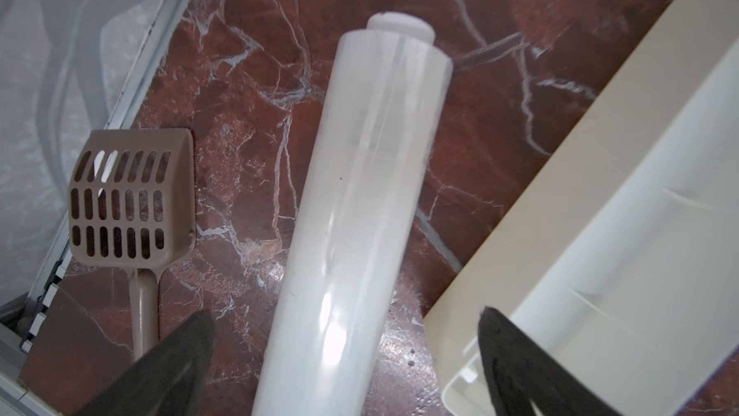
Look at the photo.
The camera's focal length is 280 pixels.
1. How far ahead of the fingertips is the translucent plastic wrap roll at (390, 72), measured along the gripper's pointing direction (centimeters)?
7.8 cm
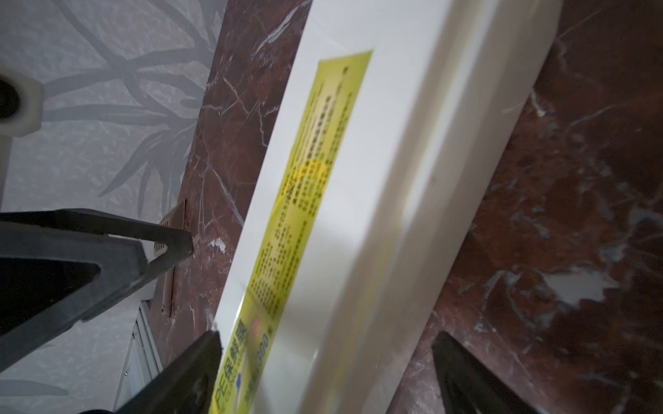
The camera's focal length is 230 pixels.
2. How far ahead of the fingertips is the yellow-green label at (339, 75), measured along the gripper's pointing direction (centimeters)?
3.9 cm
